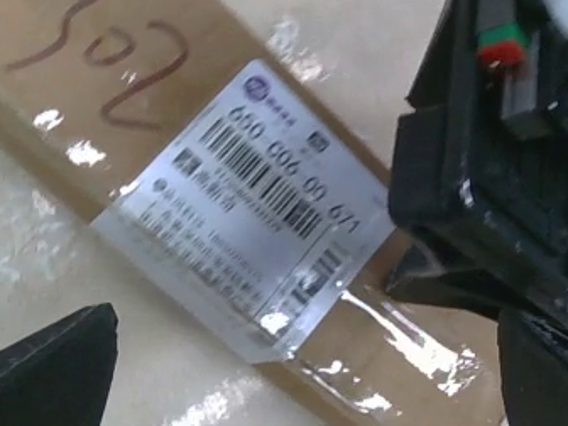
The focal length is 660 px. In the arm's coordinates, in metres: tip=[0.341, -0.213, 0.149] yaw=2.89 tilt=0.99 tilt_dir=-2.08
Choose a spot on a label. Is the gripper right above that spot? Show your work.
Label: pixel (256, 217)
Spot straight below the gripper: (235, 308)
Offset right in the image ≈ 0.006 m
Offset up in the image ≈ 0.029 m
Image right, in the arm's axes = (cos(yaw), sin(yaw)) = (cos(2.89), sin(2.89)) = (-0.969, 0.249)
Image up, in the arm's axes = (-sin(yaw), cos(yaw)) = (-0.249, -0.969)
Move = offset right * image right + offset up * image up = 0.006 * (-0.969, 0.249) + 0.029 * (-0.249, -0.969) = (-0.013, -0.027) m
Goal = tip + move = (0.341, -0.213) + (-0.013, -0.027) = (0.328, -0.240) m
Distance to move = sqrt((-0.013)^2 + (-0.027)^2) = 0.030 m
Lined up (within 0.02 m)? 0.030 >= 0.02, so no
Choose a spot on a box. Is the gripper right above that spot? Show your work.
Box: pixel (76, 39)
Spot straight below the gripper: (235, 308)
Offset right in the image ≈ -0.051 m
Offset up in the image ≈ 0.081 m
Image right, in the arm's axes = (cos(yaw), sin(yaw)) = (cos(2.89), sin(2.89)) = (-0.969, 0.249)
Image up, in the arm's axes = (-sin(yaw), cos(yaw)) = (-0.249, -0.969)
Move = offset right * image right + offset up * image up = -0.051 * (-0.969, 0.249) + 0.081 * (-0.249, -0.969) = (0.029, -0.091) m
Goal = tip + move = (0.341, -0.213) + (0.029, -0.091) = (0.370, -0.304) m
Distance to move = sqrt(0.029^2 + (-0.091)^2) = 0.096 m
Lined up (within 0.02 m)? 0.096 >= 0.02, so no
